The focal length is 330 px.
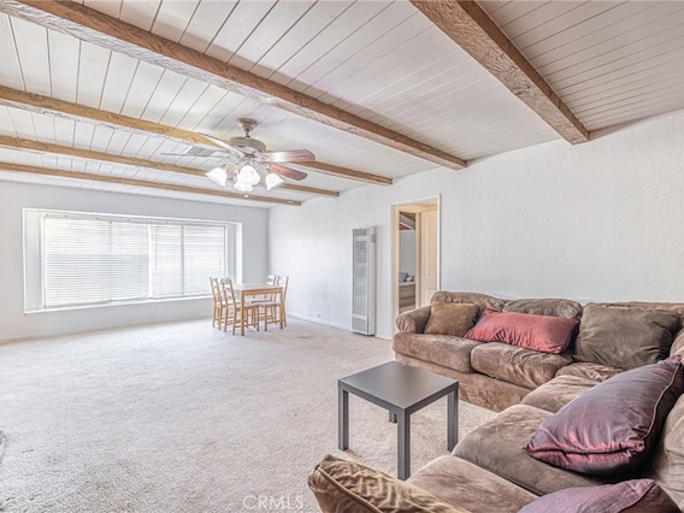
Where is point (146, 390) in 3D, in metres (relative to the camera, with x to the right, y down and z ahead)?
(-1.80, 1.24, 3.16)

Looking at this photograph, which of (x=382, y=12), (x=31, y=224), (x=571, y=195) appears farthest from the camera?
(x=31, y=224)

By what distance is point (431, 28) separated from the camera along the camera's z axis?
1.61 metres

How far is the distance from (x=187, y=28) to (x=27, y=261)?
5.38 m

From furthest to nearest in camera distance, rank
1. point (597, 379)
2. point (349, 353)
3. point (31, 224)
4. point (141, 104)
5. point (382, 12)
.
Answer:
1. point (31, 224)
2. point (349, 353)
3. point (141, 104)
4. point (597, 379)
5. point (382, 12)

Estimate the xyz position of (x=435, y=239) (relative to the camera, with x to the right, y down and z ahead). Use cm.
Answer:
(153, -28, 531)

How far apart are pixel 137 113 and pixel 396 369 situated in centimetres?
278

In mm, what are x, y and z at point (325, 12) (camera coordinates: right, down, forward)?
(-70, -1120, 1526)

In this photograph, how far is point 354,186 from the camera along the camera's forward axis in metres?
5.32

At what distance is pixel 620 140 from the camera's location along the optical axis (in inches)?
107

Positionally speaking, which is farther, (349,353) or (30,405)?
(349,353)

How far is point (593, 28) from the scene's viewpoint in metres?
1.58

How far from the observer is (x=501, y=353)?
8.43 ft

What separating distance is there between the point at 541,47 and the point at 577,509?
2063mm

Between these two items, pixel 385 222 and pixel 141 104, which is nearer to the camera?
pixel 141 104

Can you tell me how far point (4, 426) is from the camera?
99.7 inches

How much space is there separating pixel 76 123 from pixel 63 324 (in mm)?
3861

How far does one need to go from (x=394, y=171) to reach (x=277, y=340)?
9.64 feet

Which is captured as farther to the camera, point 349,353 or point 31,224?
point 31,224

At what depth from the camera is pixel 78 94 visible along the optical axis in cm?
237

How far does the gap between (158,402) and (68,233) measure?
165 inches

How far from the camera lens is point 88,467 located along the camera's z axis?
2.03 m

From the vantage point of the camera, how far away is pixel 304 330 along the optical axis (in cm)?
556
